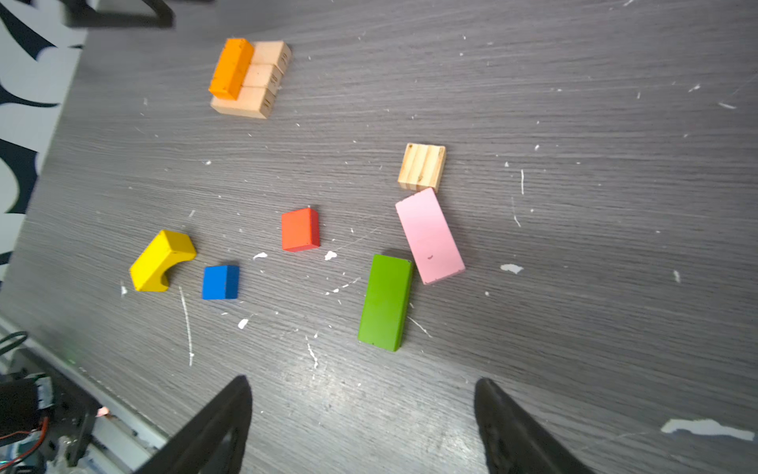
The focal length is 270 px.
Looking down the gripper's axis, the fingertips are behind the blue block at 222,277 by 14.3 cm.
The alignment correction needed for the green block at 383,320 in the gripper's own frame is 1.6 cm right and 4.4 cm down.
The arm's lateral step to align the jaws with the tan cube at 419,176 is 4.4 cm right.
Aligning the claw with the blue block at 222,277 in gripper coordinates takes 12.7 cm left and 5.3 cm down.
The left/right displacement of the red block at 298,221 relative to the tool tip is 5.2 cm left.
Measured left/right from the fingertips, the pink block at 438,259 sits 5.2 cm right.
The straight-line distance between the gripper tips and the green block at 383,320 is 9.2 cm.
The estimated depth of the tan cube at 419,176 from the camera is 19.4 cm.
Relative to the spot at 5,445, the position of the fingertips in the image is higher.
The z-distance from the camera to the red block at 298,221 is 22.5 cm.
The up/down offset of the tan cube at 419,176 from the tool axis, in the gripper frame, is 3.8 cm up.
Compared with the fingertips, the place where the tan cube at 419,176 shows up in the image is higher.
